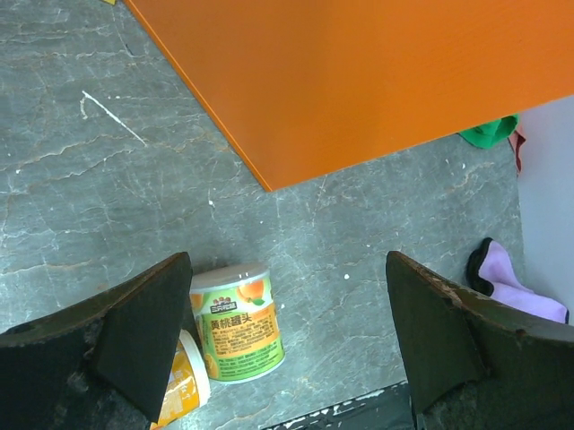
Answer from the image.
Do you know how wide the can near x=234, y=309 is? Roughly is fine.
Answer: It's about 0.07 m across.
